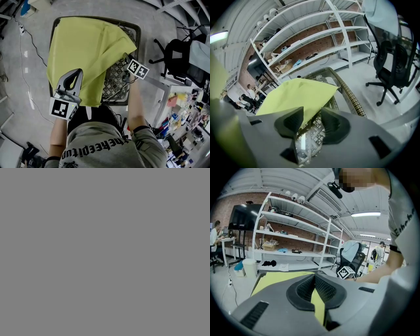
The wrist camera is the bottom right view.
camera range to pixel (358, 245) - 0.7 meters
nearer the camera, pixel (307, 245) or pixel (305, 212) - pixel (305, 212)
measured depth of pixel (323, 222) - 1.7 meters
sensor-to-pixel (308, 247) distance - 2.1 meters
